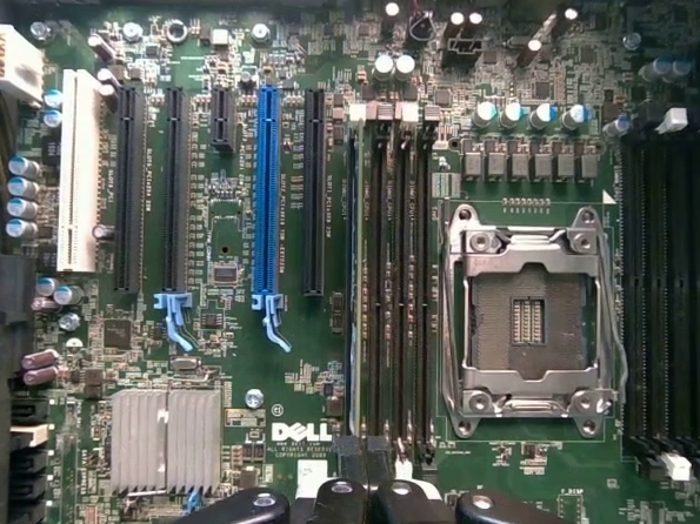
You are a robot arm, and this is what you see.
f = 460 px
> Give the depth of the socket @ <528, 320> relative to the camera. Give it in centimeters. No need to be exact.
Maybe 21 cm.
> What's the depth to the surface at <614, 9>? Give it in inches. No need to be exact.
Maybe 9 in.
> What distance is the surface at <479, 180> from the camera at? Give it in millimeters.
That's 211 mm.
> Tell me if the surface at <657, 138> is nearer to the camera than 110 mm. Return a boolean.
False
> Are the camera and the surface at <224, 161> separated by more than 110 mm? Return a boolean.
True
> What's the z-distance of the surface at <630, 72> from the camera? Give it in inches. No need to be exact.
About 9 in.
